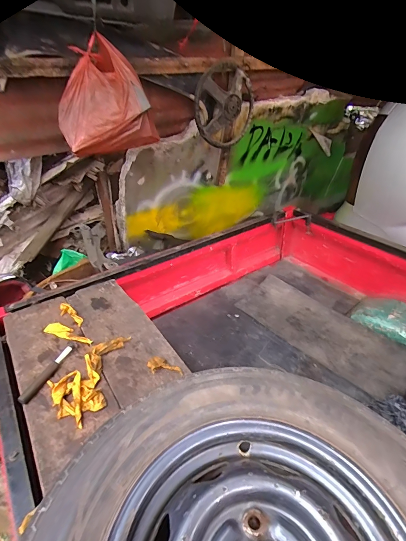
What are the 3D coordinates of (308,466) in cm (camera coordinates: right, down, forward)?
(15.2, 28.3, 45.3)

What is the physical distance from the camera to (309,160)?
7.387 ft

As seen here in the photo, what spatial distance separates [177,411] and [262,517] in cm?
17.3

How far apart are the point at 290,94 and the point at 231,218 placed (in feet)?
2.693

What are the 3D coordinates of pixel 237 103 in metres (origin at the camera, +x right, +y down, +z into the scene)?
(0.165, -0.807, 1.514)

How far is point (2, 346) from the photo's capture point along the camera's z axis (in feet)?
2.857

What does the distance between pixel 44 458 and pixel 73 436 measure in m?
0.057

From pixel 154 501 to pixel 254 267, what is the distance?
1300 mm

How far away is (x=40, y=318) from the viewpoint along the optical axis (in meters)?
0.899

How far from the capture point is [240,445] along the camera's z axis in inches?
19.02

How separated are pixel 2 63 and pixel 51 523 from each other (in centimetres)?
139.6

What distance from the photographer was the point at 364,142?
154.9cm

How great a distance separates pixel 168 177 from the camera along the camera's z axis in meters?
1.754

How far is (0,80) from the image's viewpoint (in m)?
1.157

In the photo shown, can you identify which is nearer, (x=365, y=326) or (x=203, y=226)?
(x=365, y=326)

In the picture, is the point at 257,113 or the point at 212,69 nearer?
the point at 212,69

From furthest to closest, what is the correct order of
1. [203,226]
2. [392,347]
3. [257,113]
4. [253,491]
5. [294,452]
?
[203,226], [257,113], [392,347], [294,452], [253,491]

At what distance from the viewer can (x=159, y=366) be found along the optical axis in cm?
73.6

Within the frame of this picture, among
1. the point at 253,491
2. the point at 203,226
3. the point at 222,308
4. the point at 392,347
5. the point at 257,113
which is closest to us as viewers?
the point at 253,491

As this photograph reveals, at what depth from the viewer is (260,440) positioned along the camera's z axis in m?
0.474

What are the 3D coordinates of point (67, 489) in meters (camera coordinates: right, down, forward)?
(-0.171, 0.278, 0.398)

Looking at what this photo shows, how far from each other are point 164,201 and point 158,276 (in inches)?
26.07
